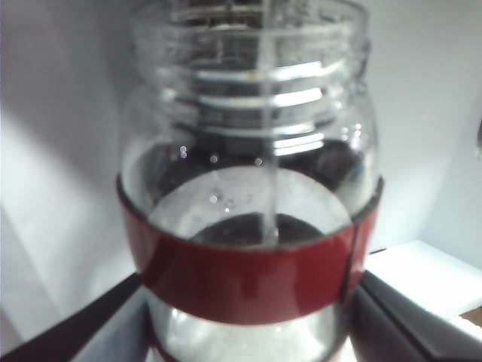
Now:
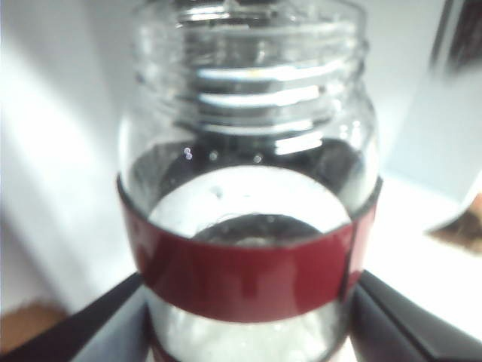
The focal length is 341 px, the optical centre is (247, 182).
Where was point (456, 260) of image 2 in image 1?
out of view
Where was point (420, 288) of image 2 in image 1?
out of view
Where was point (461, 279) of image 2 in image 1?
out of view
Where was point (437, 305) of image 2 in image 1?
out of view
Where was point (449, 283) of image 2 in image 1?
out of view
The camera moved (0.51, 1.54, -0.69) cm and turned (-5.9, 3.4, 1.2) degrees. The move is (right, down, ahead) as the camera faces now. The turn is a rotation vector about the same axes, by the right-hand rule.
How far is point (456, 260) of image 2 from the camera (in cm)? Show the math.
In image 1: out of view, so can't triangulate
Depth: about 24.4 cm
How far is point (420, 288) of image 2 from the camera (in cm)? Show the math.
In image 1: out of view, so can't triangulate
Depth: about 22.7 cm
